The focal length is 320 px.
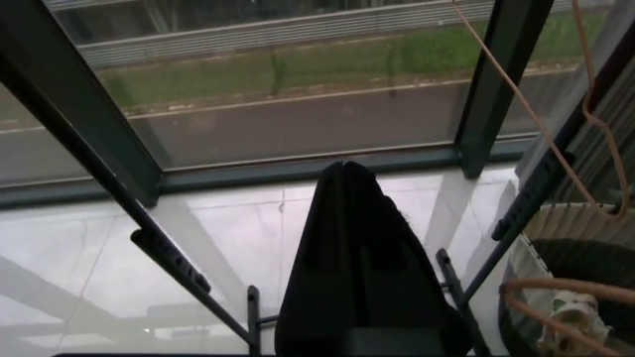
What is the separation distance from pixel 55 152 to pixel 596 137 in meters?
2.146

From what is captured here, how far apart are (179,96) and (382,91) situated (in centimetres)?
80.5

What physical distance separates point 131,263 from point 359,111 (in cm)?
114.1

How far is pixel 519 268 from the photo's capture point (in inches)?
32.18

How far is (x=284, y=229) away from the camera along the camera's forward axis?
1.368m

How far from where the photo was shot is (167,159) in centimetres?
151.4

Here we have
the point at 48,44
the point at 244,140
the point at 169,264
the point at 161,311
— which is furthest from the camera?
the point at 244,140

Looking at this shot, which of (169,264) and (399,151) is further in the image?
(399,151)

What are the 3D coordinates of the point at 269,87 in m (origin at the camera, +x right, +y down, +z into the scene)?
(-0.168, -0.360, 1.257)

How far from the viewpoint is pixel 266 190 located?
4.935 feet

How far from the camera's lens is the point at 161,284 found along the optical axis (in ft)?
4.157

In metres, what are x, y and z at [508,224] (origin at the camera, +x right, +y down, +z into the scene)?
(0.442, 0.100, 0.723)

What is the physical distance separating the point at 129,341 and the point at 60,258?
553 mm

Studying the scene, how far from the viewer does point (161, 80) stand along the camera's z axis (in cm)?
121.7

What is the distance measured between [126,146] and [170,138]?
174 mm

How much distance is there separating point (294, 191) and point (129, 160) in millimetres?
710

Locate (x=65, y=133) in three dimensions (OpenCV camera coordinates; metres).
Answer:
(-0.290, -0.055, 0.378)

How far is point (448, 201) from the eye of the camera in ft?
4.509

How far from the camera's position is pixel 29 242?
1.453 m

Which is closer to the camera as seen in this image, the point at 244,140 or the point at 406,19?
the point at 406,19

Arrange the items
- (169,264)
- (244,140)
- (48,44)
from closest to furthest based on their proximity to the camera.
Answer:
(169,264)
(48,44)
(244,140)

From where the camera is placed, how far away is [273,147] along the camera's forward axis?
4.887 feet

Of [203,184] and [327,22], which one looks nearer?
[327,22]
